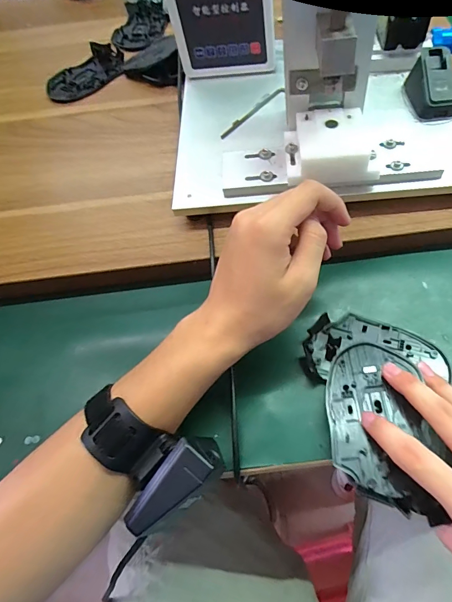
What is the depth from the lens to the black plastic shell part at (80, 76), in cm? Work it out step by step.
Edge pixels: (55, 103), (117, 48)
Real size parallel to the image plane ≈ 11.1 cm
Apparent size = √((117 − 55)² + (103 − 48)²) = 83 px
Focal length ≈ 370 px
Depth = focal length × real size / apparent size = 370 × 11.1 / 83 = 49.5 cm
